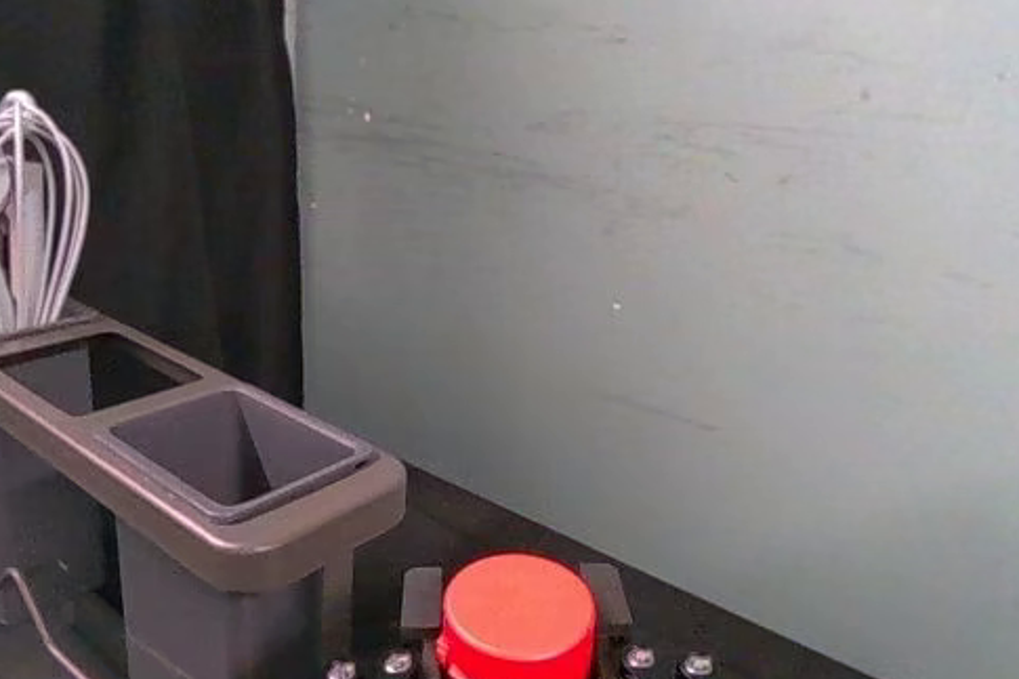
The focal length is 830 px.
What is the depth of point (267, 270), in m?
1.008
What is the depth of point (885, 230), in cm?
62.8
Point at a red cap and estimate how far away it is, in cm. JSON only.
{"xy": [520, 614], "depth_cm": 13.3}
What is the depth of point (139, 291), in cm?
99.0
